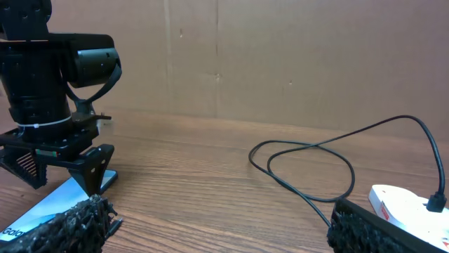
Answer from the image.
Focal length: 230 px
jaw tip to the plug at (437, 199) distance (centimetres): 33
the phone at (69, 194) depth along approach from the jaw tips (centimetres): 21
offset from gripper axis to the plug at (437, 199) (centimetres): 27 to the right, 13 down
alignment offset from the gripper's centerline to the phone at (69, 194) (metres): 0.24 to the left, 0.18 down
